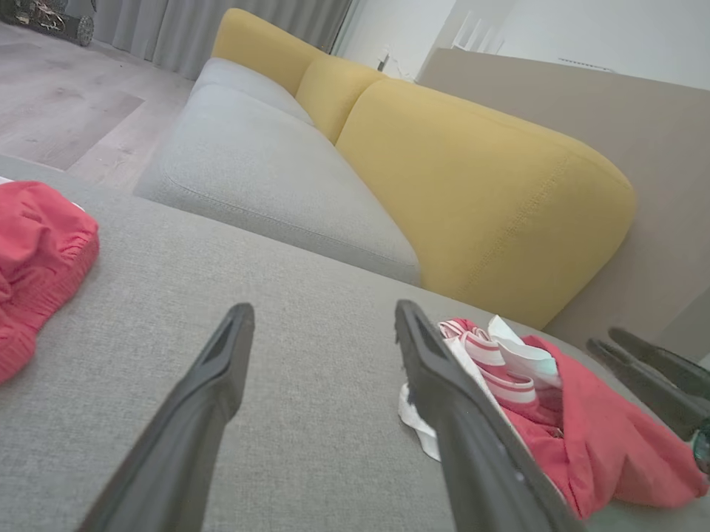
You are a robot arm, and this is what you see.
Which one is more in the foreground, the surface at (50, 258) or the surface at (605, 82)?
The surface at (50, 258).
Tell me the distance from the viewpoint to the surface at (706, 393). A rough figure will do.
27 centimeters.
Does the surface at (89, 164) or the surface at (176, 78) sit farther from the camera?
The surface at (176, 78).
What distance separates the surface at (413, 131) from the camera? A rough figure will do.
107 centimeters.
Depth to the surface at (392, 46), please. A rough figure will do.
216 centimeters.
